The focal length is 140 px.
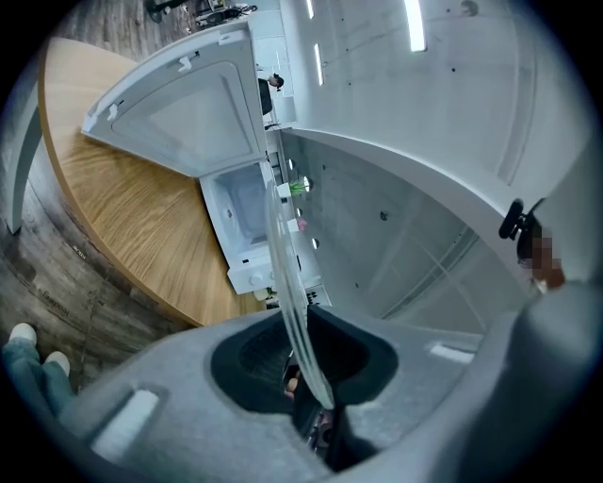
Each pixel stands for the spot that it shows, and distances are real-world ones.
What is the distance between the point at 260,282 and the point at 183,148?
16.93 inches

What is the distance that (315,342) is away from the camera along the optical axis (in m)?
0.09

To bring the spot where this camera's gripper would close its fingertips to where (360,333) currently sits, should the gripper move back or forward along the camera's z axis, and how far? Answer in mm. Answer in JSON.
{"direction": "back", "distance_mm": 52}

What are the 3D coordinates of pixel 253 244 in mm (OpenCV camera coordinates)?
(-181, 20, 536)

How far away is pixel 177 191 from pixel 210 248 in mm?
187

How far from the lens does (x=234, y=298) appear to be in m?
0.47

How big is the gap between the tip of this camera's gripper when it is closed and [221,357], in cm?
7.9

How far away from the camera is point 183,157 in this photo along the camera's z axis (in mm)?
232

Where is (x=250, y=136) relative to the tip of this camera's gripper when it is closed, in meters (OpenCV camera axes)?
(-0.112, -0.268, 0.138)

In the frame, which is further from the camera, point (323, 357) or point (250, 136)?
point (250, 136)

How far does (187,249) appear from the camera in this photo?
0.28m

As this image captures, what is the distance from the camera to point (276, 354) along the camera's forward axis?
0.08 meters

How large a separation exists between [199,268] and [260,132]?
34.9cm

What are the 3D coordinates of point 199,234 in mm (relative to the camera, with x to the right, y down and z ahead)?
(-277, -14, 342)

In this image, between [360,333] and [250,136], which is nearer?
[360,333]

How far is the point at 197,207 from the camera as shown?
350 millimetres

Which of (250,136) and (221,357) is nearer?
(221,357)

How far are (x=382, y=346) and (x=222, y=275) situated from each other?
0.49m

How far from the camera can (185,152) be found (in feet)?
0.72

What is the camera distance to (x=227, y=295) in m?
0.43

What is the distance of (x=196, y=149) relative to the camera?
0.748 ft

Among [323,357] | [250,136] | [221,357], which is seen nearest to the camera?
[221,357]

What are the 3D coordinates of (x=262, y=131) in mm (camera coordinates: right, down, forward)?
(-77, -218, 242)

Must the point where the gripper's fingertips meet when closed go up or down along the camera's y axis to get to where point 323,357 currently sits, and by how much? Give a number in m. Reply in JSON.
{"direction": "down", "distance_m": 0.028}

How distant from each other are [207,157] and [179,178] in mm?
93

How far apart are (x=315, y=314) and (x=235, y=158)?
0.40 m

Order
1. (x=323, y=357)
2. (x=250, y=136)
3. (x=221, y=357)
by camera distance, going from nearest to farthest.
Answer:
(x=221, y=357)
(x=323, y=357)
(x=250, y=136)
